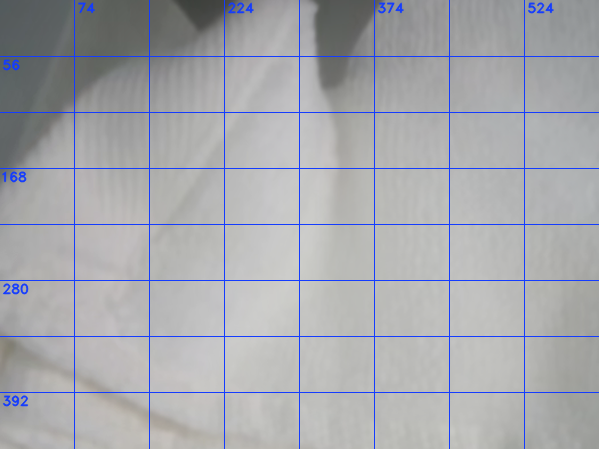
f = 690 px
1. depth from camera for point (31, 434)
about 10.1cm
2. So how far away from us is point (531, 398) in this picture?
about 10.1cm
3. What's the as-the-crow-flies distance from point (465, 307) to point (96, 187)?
about 5.7cm
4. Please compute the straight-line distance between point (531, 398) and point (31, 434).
about 7.3cm
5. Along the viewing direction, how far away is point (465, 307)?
about 10.3cm
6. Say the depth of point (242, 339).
about 10.6cm
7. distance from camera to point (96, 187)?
about 10.1cm
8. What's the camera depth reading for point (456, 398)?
about 10.1cm
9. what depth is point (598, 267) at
about 10.1cm
